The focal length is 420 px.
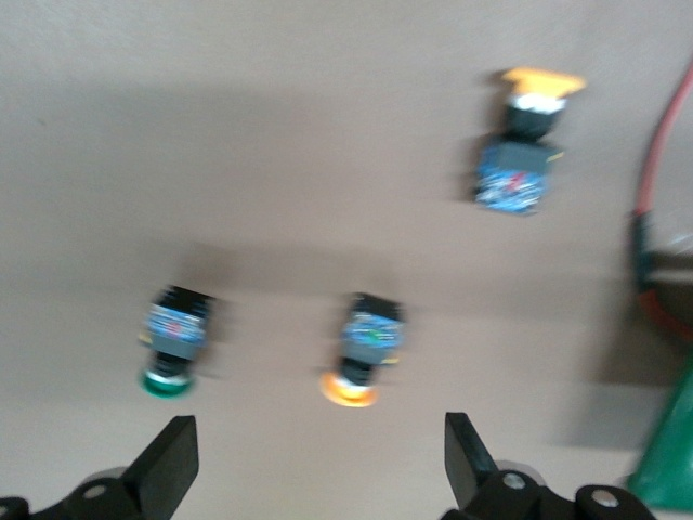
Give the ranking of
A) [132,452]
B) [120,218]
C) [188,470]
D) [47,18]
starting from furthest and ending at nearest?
[132,452] > [120,218] > [47,18] > [188,470]

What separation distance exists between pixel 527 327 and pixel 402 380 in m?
0.106

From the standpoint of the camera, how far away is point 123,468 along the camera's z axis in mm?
387

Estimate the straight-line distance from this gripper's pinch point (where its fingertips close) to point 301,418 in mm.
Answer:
213

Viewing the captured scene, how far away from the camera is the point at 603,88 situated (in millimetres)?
245

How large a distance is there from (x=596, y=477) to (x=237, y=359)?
33.9 cm

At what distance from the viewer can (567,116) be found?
25.3 centimetres

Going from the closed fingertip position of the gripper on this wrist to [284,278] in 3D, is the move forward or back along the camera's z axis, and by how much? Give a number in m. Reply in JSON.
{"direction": "forward", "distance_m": 0.141}

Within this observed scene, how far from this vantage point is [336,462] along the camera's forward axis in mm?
384

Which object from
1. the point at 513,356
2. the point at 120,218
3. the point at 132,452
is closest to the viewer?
the point at 120,218

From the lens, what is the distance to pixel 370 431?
36.6 centimetres

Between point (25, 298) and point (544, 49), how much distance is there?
0.396 metres

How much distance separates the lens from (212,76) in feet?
0.811

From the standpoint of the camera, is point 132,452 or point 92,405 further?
point 132,452

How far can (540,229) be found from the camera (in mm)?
283

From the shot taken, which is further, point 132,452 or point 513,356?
point 132,452

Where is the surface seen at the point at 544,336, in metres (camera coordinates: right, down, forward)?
(0.148, 0.055, 0.318)

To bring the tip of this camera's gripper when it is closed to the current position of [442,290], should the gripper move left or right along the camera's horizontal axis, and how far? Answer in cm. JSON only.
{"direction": "right", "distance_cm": 7.7}

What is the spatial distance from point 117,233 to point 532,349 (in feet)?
1.044

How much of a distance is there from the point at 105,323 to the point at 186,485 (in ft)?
0.756

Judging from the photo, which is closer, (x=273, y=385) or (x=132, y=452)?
(x=273, y=385)

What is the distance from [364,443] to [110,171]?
0.295 metres

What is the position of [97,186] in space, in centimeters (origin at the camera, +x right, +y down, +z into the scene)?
(-16.8, -5.2, 27.8)

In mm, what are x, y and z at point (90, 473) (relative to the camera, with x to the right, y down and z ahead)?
(-249, 201, 399)

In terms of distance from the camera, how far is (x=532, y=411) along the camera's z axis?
0.350 m

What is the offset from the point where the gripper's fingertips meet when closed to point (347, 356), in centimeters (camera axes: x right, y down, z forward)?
(0.8, 0.4, 14.0)

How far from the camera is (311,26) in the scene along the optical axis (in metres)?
0.235
